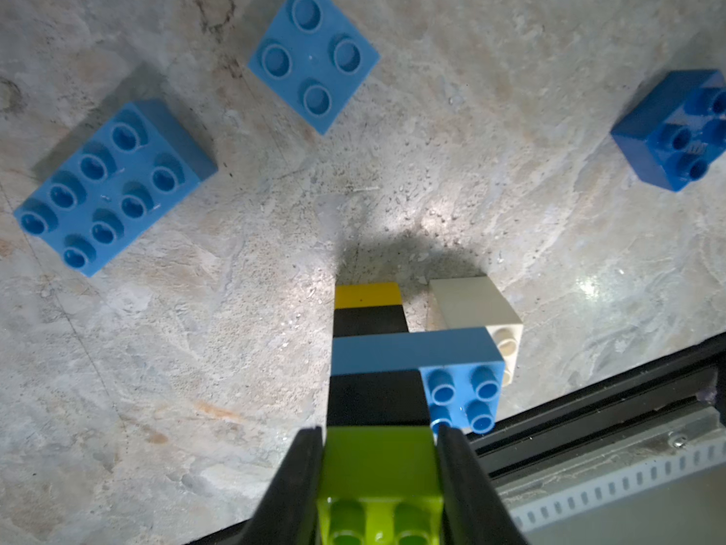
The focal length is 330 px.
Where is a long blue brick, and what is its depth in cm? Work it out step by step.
Location: (139, 166)
Edges: (47, 243), (182, 128)
Span in the image = sqrt((182 - 47)**2 + (243 - 128)**2) = 177 px
Real span ~ 6.6 cm
Distance = focal length * real span / span in the image = 330 * 6.6 / 177 = 12.3 cm
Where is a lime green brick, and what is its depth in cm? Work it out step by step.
Location: (381, 488)
Edges: (319, 485), (440, 485)
Span in the image = 440 - 319 = 121 px
Real span ~ 2.6 cm
Distance = focal length * real span / span in the image = 330 * 2.6 / 121 = 7.1 cm
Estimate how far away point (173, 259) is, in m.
0.151
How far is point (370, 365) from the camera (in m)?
0.111
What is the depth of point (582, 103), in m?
0.137
